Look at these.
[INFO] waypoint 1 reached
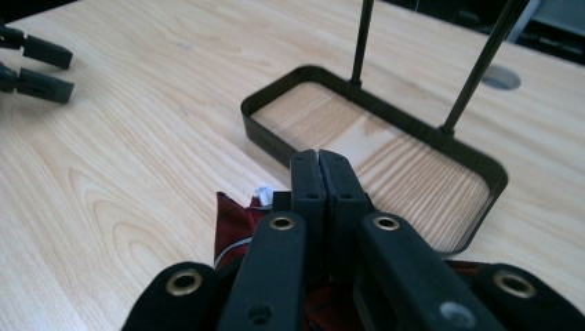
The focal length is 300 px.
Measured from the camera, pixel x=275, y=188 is 0.239 meters away.
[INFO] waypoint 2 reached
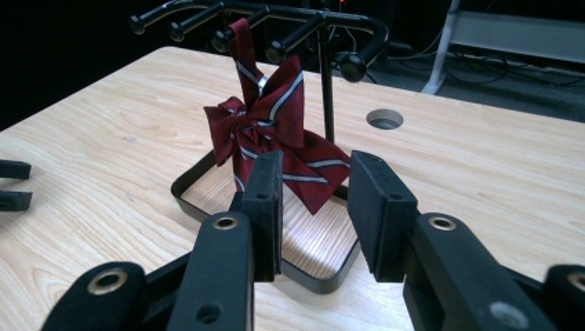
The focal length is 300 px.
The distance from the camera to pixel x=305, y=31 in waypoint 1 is 0.397 meters.
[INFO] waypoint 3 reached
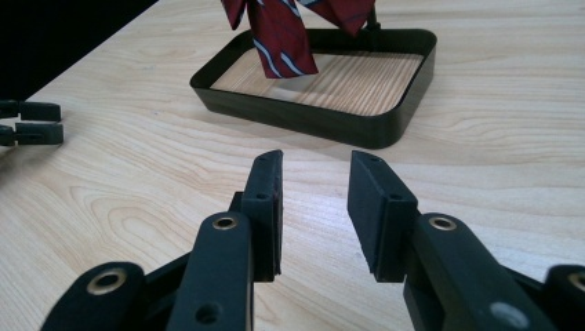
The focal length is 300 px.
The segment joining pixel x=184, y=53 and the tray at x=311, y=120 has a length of 0.281 meters.
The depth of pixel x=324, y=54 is 0.274 meters.
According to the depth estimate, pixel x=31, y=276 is 0.225 meters from the camera.
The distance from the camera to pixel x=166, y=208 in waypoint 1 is 0.227 meters.
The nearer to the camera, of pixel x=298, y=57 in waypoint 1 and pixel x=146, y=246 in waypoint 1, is pixel x=146, y=246 in waypoint 1.
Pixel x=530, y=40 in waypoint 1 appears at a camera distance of 1.567 meters.
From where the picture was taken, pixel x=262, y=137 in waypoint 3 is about 0.244 meters away.
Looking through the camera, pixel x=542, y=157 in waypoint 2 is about 0.336 meters away.
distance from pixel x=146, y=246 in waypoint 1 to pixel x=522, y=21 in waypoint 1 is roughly 1.624 meters
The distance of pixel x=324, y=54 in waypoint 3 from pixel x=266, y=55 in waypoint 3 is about 0.068 meters.
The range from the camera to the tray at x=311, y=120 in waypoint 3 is 0.211 meters.
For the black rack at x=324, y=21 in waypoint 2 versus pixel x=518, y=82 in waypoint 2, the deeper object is pixel x=518, y=82 in waypoint 2.
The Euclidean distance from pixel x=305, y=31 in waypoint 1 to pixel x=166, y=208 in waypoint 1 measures 0.294 meters.
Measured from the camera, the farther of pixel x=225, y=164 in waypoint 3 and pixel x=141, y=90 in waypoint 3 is pixel x=141, y=90 in waypoint 3.
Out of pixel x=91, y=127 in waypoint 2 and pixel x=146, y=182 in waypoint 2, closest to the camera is pixel x=146, y=182 in waypoint 2.
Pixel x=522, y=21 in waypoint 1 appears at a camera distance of 1.244 meters.
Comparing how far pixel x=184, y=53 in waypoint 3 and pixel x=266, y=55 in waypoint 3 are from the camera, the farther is pixel x=184, y=53 in waypoint 3.
